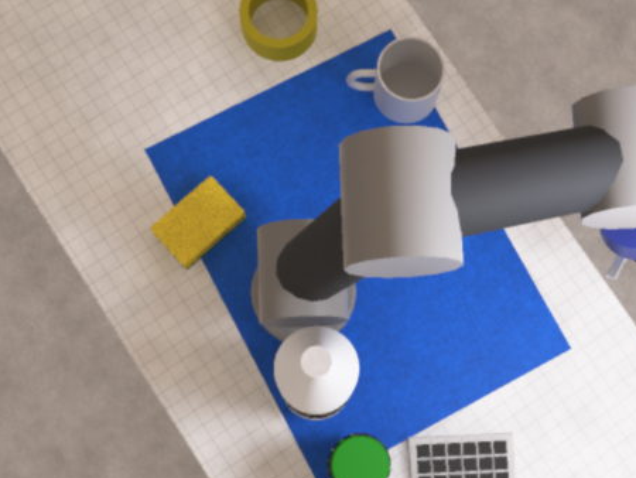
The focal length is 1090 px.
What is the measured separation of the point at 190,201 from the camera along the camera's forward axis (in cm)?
137.2

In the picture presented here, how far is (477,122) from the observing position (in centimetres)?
142.7

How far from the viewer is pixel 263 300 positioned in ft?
3.940

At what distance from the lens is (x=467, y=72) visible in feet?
6.816

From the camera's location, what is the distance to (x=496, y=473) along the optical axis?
1.318 metres

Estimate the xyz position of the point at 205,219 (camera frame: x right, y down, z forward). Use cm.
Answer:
(-13.9, -2.4, 136.7)

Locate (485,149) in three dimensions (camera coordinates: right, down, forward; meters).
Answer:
(0.141, -0.076, 0.914)

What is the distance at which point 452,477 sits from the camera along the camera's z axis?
1.317 meters

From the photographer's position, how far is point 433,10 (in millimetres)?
2103

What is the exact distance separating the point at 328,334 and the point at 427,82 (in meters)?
0.455

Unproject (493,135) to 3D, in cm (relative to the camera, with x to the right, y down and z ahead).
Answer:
(23.1, -13.7, 142.3)

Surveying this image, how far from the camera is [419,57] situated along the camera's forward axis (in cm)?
140.7

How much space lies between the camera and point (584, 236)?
2.013m
